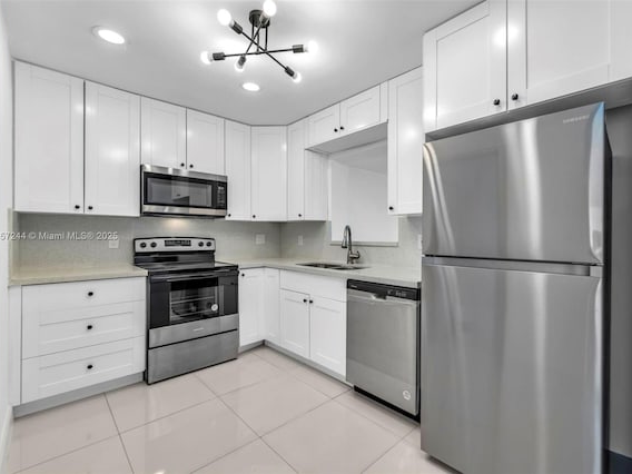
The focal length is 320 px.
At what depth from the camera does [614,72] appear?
1214mm

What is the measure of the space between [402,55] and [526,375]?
1996 mm

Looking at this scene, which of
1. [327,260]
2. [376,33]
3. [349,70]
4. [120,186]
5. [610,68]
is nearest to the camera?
[610,68]

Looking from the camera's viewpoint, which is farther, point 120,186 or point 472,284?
point 120,186

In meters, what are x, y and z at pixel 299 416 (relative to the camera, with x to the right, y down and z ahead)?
(-0.10, 1.18, 2.10)

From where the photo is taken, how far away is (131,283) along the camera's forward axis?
2.58 metres

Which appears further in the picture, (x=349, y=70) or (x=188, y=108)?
(x=188, y=108)

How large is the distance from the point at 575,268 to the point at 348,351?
157 cm

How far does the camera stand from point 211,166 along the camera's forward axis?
129 inches

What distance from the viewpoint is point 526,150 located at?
132cm

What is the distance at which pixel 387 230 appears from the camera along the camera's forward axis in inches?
115

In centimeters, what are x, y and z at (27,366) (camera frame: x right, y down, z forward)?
(-188, 85, 218)

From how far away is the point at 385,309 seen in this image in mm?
2090

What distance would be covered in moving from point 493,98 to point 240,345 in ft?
9.40

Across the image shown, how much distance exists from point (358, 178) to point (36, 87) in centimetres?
264

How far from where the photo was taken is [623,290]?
145cm

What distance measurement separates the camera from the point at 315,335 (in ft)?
8.91

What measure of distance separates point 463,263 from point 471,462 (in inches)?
37.1

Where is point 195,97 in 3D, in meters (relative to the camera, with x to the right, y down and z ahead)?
(-1.05, -1.22, 2.85)

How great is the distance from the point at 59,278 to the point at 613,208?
3.33 m

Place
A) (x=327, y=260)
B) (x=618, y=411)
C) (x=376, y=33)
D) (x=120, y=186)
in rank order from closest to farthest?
(x=618, y=411), (x=376, y=33), (x=120, y=186), (x=327, y=260)

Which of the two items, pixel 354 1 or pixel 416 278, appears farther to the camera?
pixel 416 278

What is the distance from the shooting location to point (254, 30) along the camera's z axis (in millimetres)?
1869
